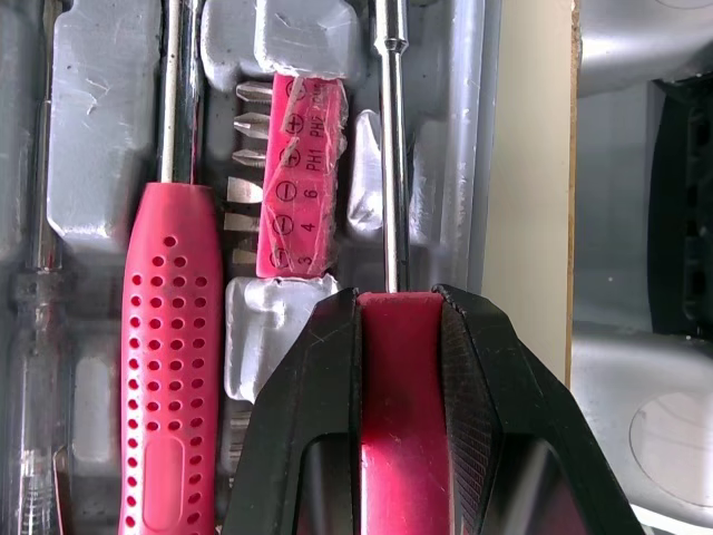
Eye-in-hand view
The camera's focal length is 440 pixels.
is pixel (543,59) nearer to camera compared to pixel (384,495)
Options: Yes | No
No
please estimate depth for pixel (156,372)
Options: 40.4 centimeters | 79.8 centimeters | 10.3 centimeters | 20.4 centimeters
10.3 centimeters
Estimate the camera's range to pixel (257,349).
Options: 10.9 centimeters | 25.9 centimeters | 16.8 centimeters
10.9 centimeters
